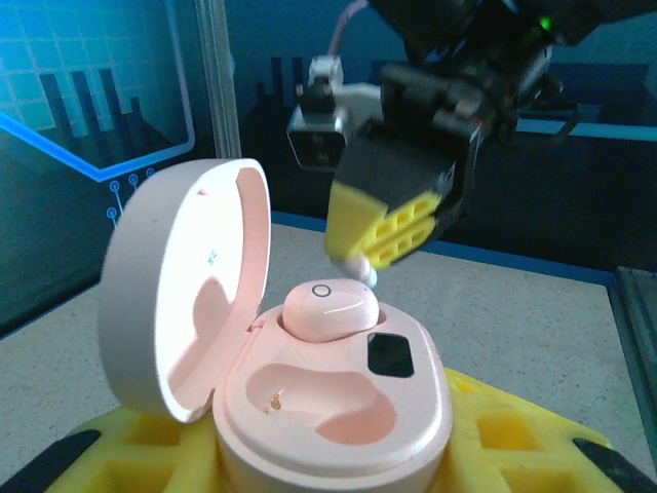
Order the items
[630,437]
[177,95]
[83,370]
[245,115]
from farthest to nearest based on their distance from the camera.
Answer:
[245,115]
[177,95]
[83,370]
[630,437]

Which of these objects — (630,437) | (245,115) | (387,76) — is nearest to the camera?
(387,76)

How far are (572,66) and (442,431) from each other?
639 millimetres

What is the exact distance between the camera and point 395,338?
0.262 ft

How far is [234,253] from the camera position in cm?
9.2

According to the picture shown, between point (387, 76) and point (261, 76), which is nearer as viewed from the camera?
point (387, 76)

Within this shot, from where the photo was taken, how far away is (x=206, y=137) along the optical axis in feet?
2.633

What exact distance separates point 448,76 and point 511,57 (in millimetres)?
48

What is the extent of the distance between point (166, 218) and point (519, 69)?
25.7 centimetres

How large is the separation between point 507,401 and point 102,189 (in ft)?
2.238

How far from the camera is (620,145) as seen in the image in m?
0.554

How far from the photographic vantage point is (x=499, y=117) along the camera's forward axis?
0.776 ft

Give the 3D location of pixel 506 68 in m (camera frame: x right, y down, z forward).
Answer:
(0.106, -0.106, 0.237)

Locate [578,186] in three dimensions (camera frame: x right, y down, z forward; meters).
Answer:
(0.378, -0.090, 0.598)

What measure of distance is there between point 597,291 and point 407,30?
0.504m

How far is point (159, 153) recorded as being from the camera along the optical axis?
70.5 cm

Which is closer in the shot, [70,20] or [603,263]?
[70,20]

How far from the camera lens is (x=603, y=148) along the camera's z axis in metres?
0.564

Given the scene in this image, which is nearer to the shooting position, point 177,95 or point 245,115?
point 177,95

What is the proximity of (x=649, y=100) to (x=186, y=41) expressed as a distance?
72.5 centimetres

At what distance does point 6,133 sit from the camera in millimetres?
491

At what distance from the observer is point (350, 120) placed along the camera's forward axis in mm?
269

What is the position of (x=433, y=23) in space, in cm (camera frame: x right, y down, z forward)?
(6.4, -13.6, 24.2)
